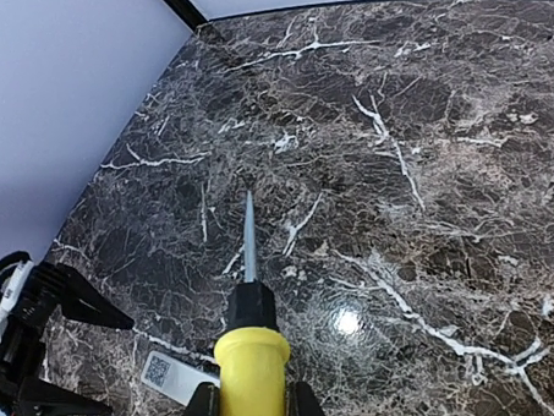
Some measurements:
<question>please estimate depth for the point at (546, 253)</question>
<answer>10.4 in</answer>
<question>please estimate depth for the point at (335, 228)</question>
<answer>14.9 in</answer>
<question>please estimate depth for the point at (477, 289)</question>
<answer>11.1 in</answer>
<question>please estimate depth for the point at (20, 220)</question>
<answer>26.5 in</answer>
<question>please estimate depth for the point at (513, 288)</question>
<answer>10.5 in</answer>
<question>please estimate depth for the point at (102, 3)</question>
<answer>26.9 in</answer>
